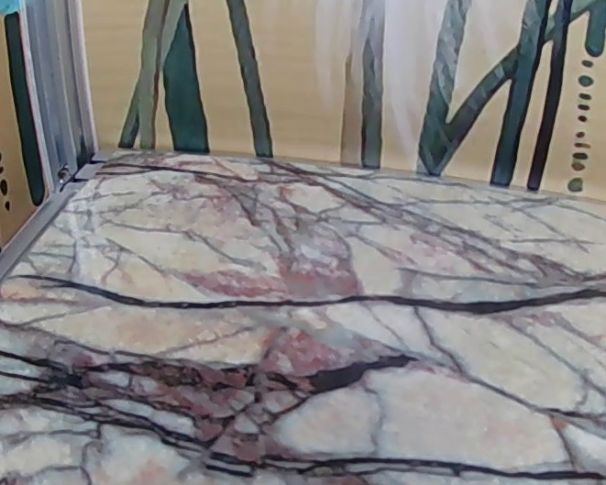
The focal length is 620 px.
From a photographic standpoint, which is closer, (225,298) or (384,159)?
(225,298)

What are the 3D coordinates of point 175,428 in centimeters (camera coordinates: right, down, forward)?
(-5.3, 7.5, 23.9)

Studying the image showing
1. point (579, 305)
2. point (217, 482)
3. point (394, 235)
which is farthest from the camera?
point (394, 235)

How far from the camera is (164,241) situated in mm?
349

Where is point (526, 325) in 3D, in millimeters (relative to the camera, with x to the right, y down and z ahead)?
(112, 40, 292)

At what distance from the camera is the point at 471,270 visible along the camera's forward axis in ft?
1.08

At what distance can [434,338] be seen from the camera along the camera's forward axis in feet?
0.94

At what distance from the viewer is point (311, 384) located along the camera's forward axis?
0.26 m

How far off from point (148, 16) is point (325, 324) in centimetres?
27.7

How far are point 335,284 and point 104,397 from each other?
5.13 inches

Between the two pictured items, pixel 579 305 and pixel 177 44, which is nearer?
pixel 579 305

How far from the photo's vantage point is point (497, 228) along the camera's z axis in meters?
0.36

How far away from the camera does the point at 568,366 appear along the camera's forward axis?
0.881 ft

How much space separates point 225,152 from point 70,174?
132 mm

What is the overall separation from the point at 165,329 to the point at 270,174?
0.520 feet

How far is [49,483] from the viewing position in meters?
0.21

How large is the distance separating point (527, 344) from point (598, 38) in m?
0.23

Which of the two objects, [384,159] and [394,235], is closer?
[394,235]

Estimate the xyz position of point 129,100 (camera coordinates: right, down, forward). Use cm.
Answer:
(-13.8, -11.5, 46.6)

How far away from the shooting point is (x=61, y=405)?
0.810ft

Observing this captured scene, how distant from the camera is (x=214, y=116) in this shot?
0.46 meters

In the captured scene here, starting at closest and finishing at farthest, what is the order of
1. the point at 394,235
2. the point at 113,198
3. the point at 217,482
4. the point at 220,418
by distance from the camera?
1. the point at 217,482
2. the point at 220,418
3. the point at 394,235
4. the point at 113,198

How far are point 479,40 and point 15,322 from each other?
0.33m
